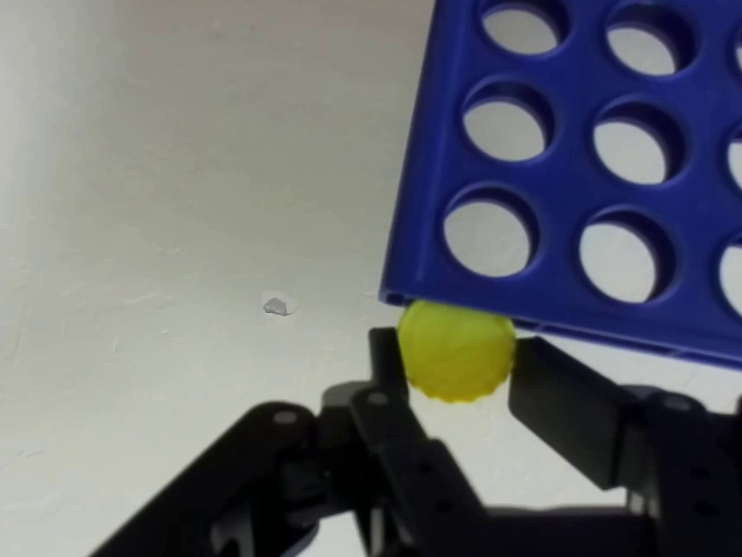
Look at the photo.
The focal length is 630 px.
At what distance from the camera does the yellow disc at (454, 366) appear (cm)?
Around 16.1 centimeters.
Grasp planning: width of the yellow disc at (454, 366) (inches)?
I'd put it at 1.2 inches.
